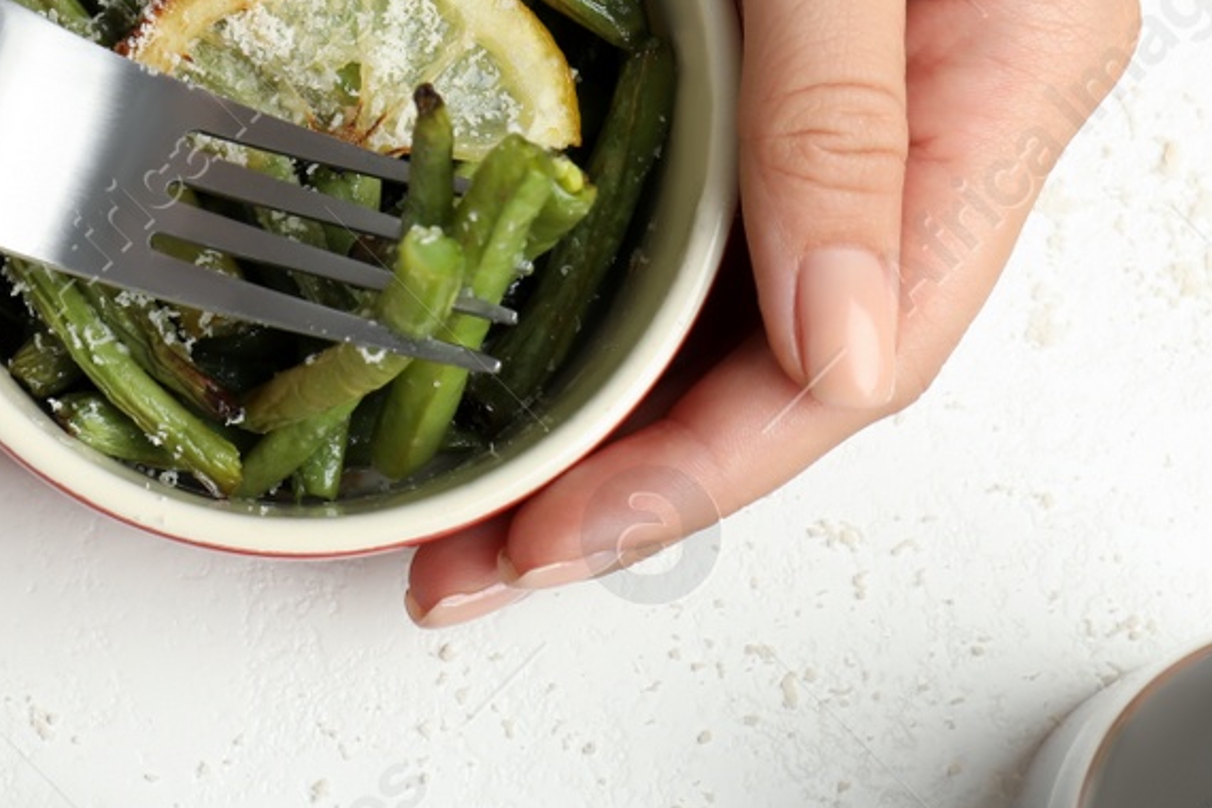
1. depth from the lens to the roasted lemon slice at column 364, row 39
13.3 inches
